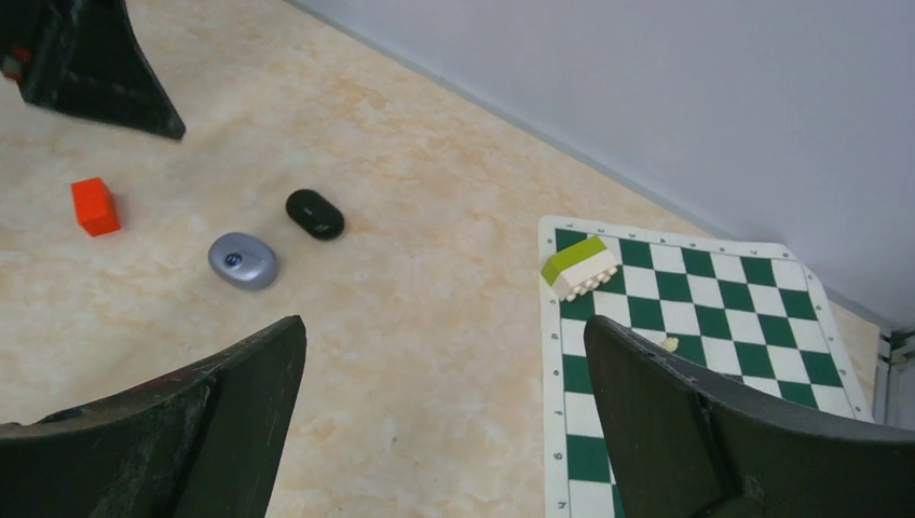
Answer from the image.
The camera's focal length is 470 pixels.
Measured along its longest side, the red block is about 55 millimetres.
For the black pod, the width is 36 millimetres.
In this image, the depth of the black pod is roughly 463 millimetres.
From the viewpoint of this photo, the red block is 432 millimetres away.
